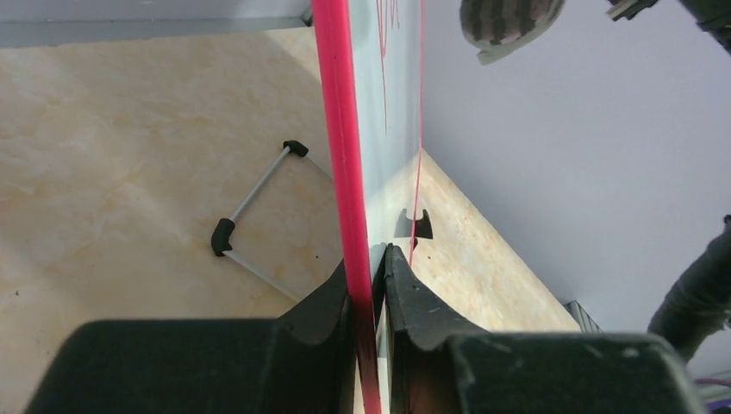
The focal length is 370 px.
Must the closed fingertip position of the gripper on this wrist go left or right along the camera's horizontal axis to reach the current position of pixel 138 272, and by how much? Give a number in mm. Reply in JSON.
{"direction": "left", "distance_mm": 123}

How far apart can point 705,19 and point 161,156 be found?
0.365m

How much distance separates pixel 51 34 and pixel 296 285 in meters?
0.239

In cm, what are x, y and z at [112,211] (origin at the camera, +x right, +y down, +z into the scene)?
(-14.2, 0.3, 20.2)

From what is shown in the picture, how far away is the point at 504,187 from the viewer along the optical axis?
680 millimetres

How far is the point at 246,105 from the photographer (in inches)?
13.34

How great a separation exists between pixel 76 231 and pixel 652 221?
2.558 feet

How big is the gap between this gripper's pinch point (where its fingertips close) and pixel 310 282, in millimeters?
139

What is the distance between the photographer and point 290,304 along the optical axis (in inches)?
9.88

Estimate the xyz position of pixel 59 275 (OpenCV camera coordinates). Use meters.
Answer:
(-0.144, 0.032, 0.170)

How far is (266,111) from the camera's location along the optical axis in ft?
1.169

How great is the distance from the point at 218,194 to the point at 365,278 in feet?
0.636

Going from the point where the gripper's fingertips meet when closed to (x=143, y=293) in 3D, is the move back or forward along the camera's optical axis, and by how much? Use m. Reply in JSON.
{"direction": "forward", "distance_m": 0.041}

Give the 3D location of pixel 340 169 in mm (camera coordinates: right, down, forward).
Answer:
(-7, -9, 85)

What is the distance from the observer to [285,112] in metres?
0.378

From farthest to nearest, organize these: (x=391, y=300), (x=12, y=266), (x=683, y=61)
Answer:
(x=683, y=61) → (x=12, y=266) → (x=391, y=300)

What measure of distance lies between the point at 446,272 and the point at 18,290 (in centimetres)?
37.1

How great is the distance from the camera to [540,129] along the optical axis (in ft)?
2.040

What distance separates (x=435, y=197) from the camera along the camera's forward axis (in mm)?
540

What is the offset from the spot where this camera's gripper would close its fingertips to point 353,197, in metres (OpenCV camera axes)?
(-0.004, -0.021, -0.060)

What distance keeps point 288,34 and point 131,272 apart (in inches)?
15.46

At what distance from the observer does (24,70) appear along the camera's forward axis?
0.212m

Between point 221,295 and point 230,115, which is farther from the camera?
point 230,115

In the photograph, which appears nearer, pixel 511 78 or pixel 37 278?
pixel 37 278

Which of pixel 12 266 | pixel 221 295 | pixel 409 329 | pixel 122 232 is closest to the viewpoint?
pixel 409 329

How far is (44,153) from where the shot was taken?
194 mm

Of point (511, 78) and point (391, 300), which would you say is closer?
point (391, 300)
